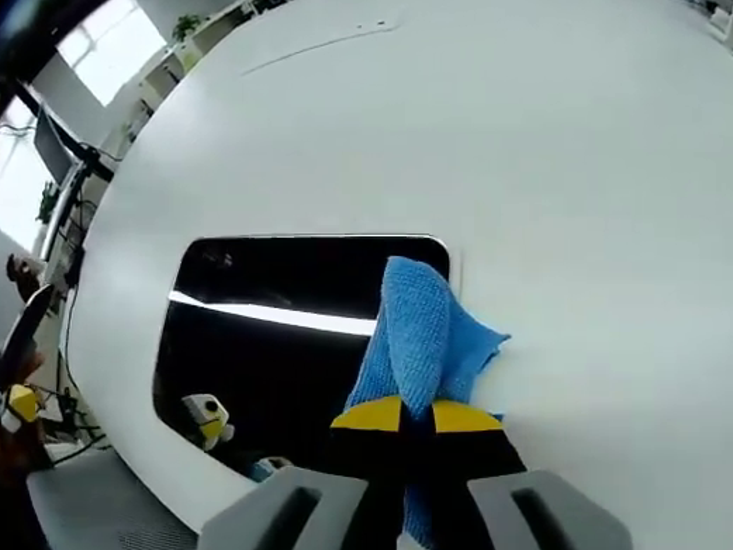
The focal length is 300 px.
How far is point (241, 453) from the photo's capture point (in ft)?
0.486

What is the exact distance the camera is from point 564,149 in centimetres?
15.1

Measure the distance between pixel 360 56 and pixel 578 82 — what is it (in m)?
0.239

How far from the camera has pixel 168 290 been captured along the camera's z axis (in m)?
0.233

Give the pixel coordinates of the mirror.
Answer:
(293,332)

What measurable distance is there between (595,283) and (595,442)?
8.3 centimetres

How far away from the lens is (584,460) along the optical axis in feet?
0.300

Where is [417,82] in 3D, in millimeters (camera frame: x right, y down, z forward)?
(41, -173, 223)

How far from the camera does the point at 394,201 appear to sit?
0.588 ft

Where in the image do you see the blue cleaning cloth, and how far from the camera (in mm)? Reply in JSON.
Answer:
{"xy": [419, 332], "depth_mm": 110}

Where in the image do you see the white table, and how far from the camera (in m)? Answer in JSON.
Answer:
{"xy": [595, 135], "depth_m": 0.146}

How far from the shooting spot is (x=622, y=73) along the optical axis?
0.513 feet

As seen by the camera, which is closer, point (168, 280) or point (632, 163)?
point (632, 163)

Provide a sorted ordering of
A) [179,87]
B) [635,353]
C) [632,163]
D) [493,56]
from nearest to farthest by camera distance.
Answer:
[635,353] < [632,163] < [493,56] < [179,87]

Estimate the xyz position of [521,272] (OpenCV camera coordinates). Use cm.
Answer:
(7.9, -0.1, 13.7)

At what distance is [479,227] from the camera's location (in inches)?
6.06

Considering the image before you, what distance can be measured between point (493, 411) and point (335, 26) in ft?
1.803

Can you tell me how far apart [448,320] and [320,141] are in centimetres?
18.7

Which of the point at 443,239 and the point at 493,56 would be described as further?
the point at 493,56

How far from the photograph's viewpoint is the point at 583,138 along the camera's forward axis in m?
0.149
